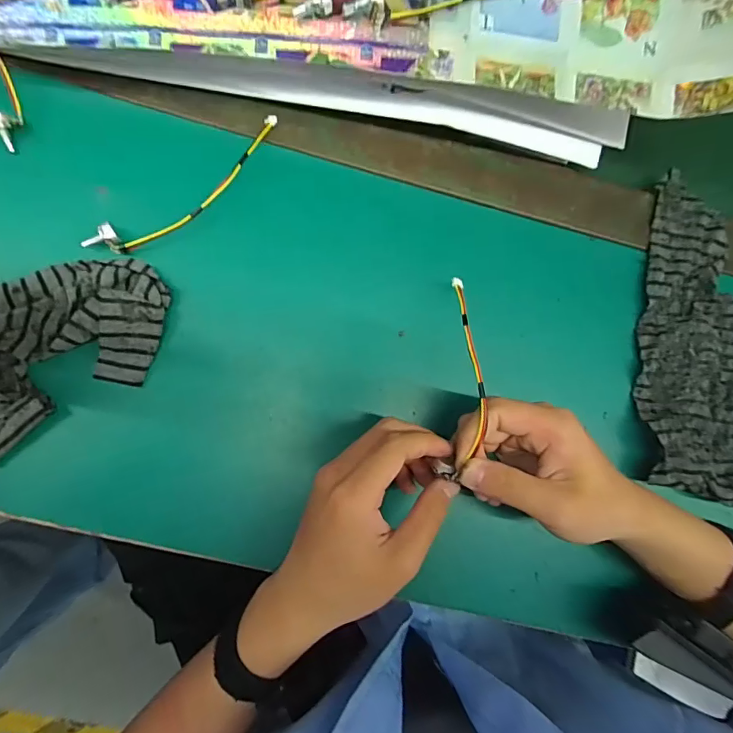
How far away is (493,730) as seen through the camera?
0.883ft

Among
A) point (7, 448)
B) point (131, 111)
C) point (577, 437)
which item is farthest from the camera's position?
point (131, 111)

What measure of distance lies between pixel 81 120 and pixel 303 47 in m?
0.180

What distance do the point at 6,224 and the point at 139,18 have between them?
0.181 metres

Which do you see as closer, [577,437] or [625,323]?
[577,437]

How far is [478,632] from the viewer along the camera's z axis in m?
0.391

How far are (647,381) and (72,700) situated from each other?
1.261 metres

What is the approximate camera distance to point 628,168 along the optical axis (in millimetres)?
377

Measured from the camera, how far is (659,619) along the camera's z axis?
30.6 cm

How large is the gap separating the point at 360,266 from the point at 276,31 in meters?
0.184

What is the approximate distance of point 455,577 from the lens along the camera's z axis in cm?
35.1

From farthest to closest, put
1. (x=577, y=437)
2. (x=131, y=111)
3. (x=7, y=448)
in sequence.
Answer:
(x=131, y=111)
(x=7, y=448)
(x=577, y=437)

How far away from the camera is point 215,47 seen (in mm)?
291

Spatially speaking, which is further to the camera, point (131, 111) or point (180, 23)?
point (131, 111)

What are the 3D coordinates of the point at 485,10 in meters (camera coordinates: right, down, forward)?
(0.076, -0.229, 0.301)

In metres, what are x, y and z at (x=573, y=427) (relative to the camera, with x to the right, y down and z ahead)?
(0.124, 0.036, 0.280)

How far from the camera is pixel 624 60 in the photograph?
309mm

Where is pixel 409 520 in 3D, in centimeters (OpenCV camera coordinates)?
(2.6, 9.2, 28.0)

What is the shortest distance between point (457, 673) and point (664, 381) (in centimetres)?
26.0

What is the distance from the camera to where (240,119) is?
35.4 cm

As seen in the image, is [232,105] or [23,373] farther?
[232,105]

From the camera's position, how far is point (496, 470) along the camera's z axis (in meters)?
0.275

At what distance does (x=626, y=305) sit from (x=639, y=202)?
87mm
